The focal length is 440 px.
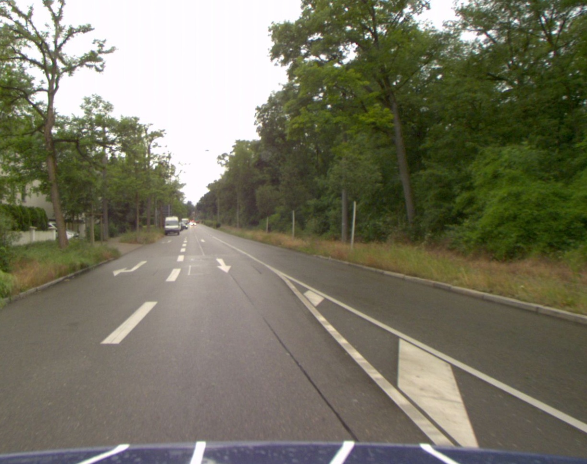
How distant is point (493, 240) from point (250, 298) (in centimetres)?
1268

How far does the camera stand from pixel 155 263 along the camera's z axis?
16943 millimetres

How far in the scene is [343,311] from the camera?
8477 millimetres

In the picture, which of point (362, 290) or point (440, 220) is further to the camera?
point (440, 220)

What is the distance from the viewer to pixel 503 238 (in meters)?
17.8

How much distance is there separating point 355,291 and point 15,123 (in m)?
22.6

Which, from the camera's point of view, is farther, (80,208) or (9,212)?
(80,208)

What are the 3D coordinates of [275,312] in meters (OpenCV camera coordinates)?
(-0.41, 1.44, 7.99)

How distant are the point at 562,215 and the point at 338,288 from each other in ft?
32.8

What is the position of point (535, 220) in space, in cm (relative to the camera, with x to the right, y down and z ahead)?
(804, -40, 1732)

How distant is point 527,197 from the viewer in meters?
17.5

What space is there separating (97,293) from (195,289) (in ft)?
7.75

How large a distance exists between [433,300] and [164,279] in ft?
22.8

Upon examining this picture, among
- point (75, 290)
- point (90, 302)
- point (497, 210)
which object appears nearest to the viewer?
point (90, 302)

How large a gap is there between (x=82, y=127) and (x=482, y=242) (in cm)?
1556

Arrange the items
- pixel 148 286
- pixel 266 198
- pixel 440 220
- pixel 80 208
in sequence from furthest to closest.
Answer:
pixel 266 198
pixel 80 208
pixel 440 220
pixel 148 286

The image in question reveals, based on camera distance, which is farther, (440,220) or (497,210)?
(440,220)

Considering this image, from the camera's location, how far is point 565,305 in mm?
8963

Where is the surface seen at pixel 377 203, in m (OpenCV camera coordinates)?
(5.25, -1.95, 31.47)

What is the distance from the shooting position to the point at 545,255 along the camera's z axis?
17026 mm

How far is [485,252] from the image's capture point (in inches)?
728

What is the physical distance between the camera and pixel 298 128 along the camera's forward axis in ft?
84.5

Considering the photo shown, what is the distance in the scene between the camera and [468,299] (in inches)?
415
